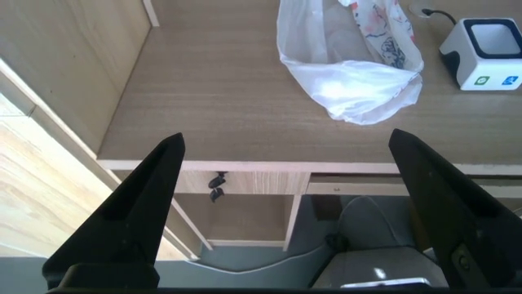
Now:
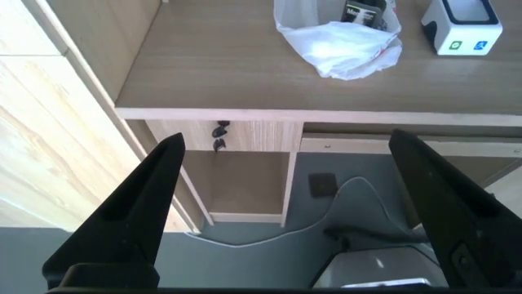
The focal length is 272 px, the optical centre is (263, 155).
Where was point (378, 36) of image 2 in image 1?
[399, 75]
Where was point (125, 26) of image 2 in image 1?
[108, 63]
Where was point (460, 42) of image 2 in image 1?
[487, 78]
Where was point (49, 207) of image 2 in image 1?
[34, 242]
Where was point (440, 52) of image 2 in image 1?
[463, 87]
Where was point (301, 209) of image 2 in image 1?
[304, 232]
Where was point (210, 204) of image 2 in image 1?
[209, 231]
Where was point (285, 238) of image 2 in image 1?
[288, 263]
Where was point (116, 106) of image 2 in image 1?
[98, 158]
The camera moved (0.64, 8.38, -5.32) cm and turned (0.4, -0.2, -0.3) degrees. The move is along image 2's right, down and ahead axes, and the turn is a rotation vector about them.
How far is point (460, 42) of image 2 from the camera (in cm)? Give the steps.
Same point in image 1: (487, 78)
Lens distortion: small
Without the rotation = (487, 78) rotated by (-0.4, 0.2, 0.3) degrees = (489, 81)
Disparity in y = 81 − 42 = 39 px
Pixels from centre = 81 − 155 = -74 px
Depth = (focal length × move down − pixels from centre × move ahead) / disparity = (272 × 8.38 − (-74) × (-5.32)) / 39 = (2279.36 − 393.68) / 39 = 1885.68 / 39 = 48.4 cm
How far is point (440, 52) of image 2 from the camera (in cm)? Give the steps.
Same point in image 1: (463, 87)
Lens distortion: small
Without the rotation = (463, 87) rotated by (-0.4, 0.2, 0.3) degrees = (464, 90)
Disparity in y = 90 − 52 = 38 px
Pixels from centre = 90 − 155 = -65 px
Depth = (focal length × move down − pixels from centre × move ahead) / disparity = (272 × 8.38 − (-65) × (-5.32)) / 38 = (2279.36 − 345.8) / 38 = 1933.56 / 38 = 50.9 cm
